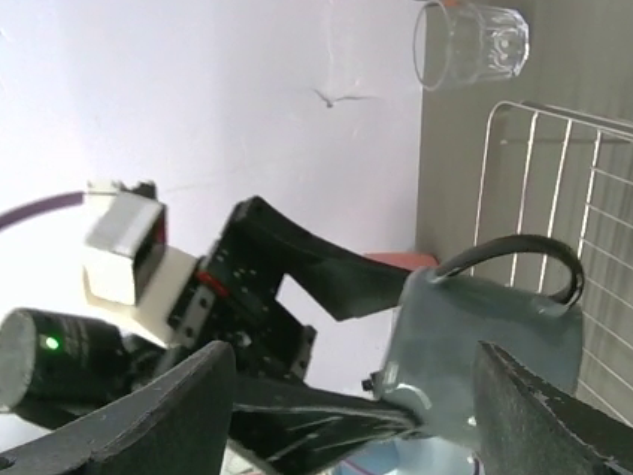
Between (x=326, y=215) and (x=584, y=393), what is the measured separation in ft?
1.600

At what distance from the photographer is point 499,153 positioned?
0.622m

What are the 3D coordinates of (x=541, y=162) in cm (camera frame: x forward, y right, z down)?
(54.8, 21.6, -7.2)

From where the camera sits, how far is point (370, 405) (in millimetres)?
276

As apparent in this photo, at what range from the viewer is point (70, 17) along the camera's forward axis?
2.429 ft

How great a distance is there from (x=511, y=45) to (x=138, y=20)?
18.18 inches

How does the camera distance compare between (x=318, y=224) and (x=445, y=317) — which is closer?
(x=445, y=317)

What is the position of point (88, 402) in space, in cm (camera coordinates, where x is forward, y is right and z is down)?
(33.0, -12.6, 9.2)

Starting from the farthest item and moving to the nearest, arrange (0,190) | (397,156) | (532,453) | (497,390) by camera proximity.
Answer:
1. (397,156)
2. (0,190)
3. (497,390)
4. (532,453)

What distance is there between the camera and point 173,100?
799 millimetres

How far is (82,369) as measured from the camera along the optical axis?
326 mm

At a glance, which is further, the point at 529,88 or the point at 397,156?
the point at 397,156

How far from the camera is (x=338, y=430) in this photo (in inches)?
11.22

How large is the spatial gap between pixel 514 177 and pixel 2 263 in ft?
2.185

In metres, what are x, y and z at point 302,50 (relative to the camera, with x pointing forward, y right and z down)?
(0.816, -0.017, -0.254)

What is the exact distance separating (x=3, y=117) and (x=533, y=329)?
0.717 m

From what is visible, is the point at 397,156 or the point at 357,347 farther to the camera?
the point at 357,347

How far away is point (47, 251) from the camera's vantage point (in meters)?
0.820

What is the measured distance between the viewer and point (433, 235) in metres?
0.806

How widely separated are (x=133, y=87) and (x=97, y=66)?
4.7cm

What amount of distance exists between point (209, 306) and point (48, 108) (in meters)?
0.559

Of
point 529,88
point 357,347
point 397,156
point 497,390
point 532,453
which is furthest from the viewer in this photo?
point 357,347

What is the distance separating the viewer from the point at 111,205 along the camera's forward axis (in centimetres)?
28.6
